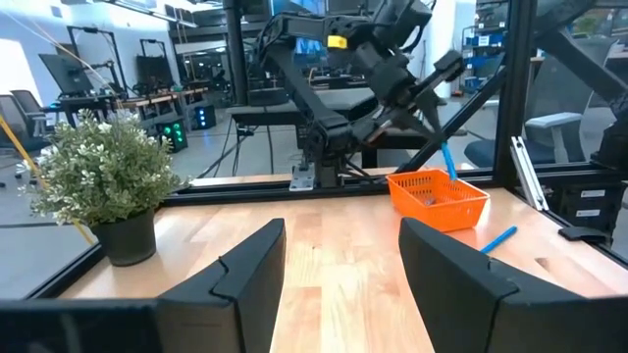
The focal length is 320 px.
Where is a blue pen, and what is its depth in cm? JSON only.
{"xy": [500, 239], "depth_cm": 46.0}
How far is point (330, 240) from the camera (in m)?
0.502
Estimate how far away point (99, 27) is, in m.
3.963
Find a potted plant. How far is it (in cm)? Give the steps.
Location: (110, 179)
Edges: (82, 222), (144, 132)
Apparent size = sqrt((144 - 82)**2 + (222 - 132)**2) = 109 px
Actual size ~ 14.1 cm
Depth = focal length * actual size / apparent size = 320 * 14.1 / 109 = 41.4 cm
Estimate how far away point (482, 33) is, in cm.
421.6
